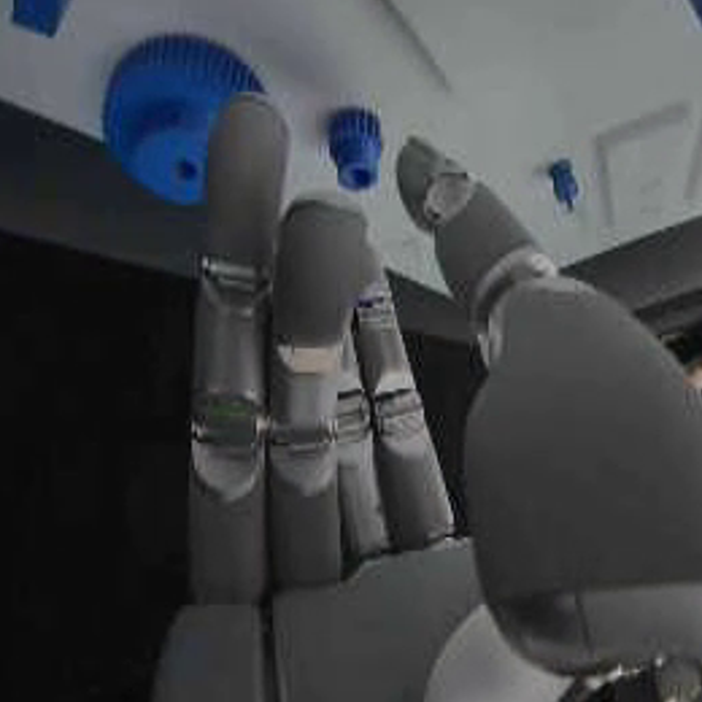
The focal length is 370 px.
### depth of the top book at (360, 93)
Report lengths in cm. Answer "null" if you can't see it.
null

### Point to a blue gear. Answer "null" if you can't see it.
(171, 117)

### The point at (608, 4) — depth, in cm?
7.4 centimeters

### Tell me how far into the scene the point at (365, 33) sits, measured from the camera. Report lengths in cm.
10.2 centimeters

